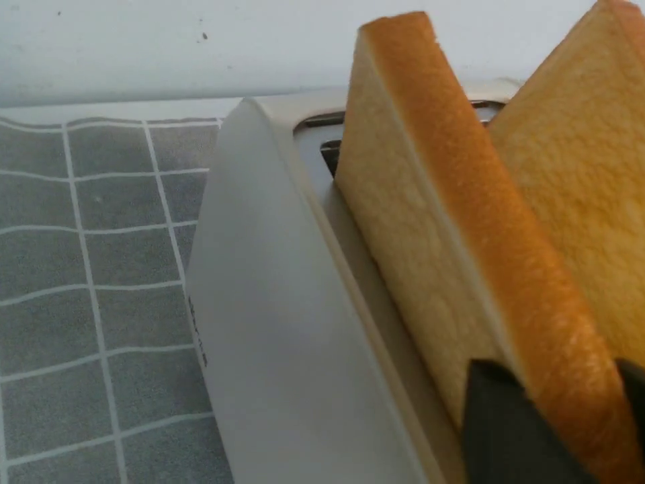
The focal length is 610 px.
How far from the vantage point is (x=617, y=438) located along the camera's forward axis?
0.310 feet

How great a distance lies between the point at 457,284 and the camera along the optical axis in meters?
0.12

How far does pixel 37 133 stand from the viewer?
0.35 metres

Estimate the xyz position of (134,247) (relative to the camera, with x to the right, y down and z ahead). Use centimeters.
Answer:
(-9.8, 0.3, 31.4)

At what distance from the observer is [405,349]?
0.14m

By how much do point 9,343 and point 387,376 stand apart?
0.21m

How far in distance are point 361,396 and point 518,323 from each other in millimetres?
53

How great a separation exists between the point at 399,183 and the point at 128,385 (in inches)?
7.61

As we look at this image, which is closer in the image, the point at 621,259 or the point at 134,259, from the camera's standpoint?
the point at 621,259

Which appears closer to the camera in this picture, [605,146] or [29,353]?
[605,146]

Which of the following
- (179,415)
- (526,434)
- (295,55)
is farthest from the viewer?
(295,55)

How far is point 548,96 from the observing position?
0.595ft

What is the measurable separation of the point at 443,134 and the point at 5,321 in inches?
9.53

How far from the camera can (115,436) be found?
0.861 feet

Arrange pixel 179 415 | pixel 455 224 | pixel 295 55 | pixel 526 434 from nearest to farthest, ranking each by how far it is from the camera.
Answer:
pixel 526 434 → pixel 455 224 → pixel 179 415 → pixel 295 55

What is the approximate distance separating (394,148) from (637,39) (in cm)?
7.8

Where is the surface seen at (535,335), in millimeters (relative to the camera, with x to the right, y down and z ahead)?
(36, 16, 103)

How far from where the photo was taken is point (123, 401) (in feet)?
0.89

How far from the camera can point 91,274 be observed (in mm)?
301

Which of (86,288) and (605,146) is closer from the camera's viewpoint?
(605,146)

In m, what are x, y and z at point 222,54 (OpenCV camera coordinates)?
(-0.063, -0.119, 0.387)

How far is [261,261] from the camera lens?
19.3 centimetres
